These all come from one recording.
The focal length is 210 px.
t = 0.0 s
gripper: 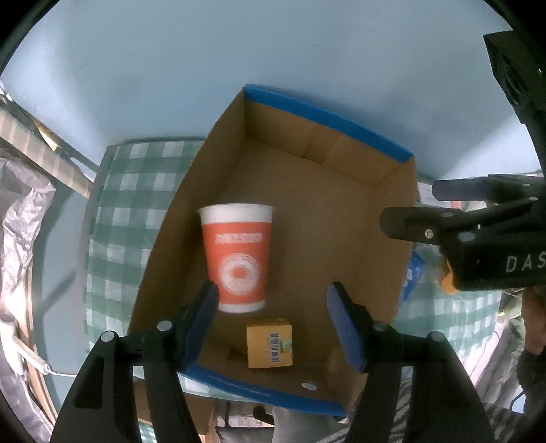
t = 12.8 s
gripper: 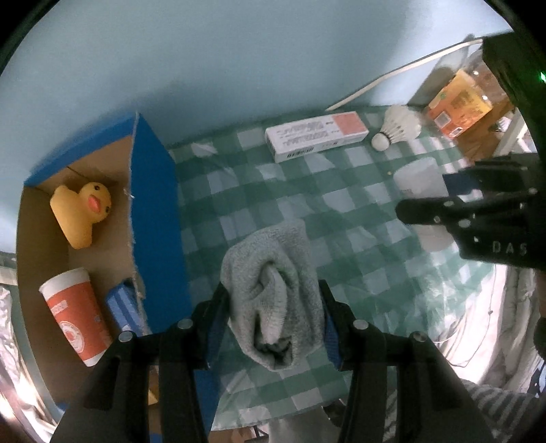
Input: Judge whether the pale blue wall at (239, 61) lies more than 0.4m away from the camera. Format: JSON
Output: {"result": false}
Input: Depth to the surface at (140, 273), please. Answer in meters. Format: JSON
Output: {"result_m": 0.122}
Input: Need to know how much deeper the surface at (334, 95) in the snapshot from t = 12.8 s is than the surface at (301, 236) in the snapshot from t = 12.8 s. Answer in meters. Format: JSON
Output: {"result_m": 0.159}
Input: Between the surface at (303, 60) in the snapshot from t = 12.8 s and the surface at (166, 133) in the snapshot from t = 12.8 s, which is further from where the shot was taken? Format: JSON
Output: {"result": "surface at (166, 133) in the snapshot from t = 12.8 s"}
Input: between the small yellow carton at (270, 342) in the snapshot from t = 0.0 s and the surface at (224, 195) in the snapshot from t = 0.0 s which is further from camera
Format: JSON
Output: {"result": "surface at (224, 195) in the snapshot from t = 0.0 s"}
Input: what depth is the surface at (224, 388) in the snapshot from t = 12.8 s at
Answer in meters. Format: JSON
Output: {"result_m": 0.196}
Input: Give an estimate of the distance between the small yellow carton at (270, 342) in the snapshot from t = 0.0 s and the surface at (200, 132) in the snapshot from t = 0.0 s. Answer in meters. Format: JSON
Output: {"result_m": 0.300}
